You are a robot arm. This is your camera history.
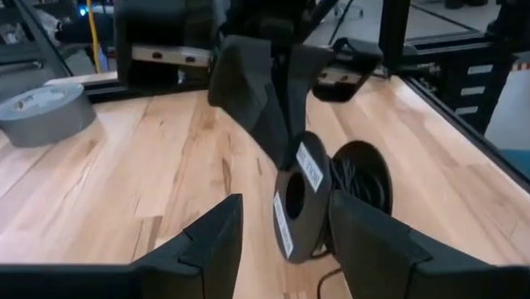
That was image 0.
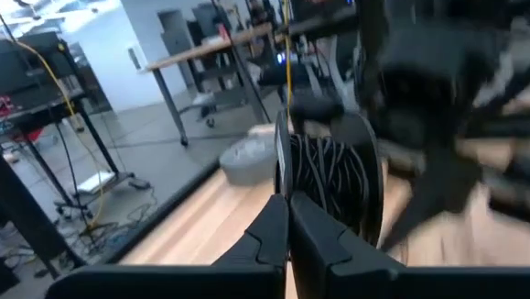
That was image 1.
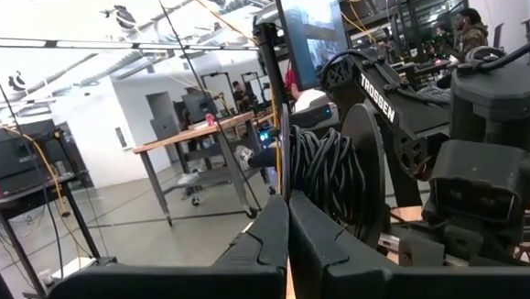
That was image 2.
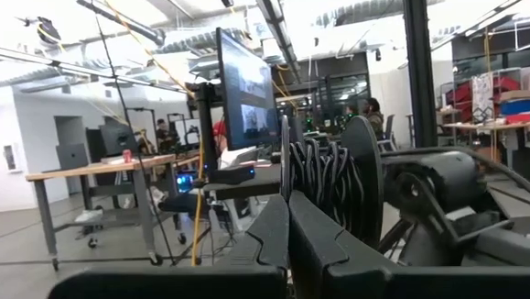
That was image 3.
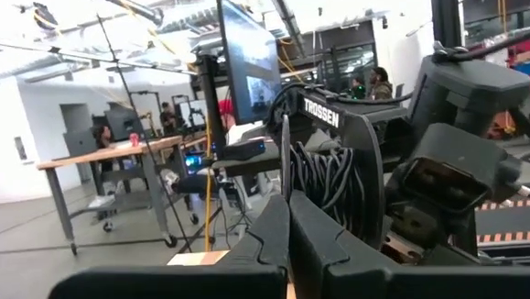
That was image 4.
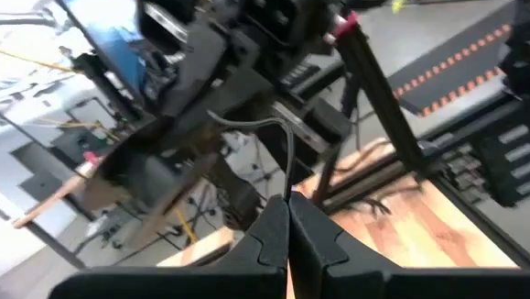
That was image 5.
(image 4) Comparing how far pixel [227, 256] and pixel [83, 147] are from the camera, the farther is pixel [83, 147].
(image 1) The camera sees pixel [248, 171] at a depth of 59.7 centimeters.
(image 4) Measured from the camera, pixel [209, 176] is 117.7 centimeters away.
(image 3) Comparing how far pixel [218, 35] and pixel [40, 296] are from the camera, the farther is pixel [40, 296].
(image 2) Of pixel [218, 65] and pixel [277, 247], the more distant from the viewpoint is pixel [218, 65].
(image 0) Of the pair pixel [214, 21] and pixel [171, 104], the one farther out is pixel [171, 104].
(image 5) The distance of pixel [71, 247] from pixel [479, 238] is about 375.9 centimeters.
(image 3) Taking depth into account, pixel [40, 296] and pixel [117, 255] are 71.4 centimeters apart.
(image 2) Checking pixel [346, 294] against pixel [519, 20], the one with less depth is pixel [346, 294].
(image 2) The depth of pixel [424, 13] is 484.5 centimeters.
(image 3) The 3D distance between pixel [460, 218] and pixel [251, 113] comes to 103.7 centimeters.
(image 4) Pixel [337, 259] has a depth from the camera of 6.0 centimeters.
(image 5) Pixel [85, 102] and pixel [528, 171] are 473.8 centimeters apart.
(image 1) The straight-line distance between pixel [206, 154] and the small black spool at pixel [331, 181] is 287.4 centimeters.
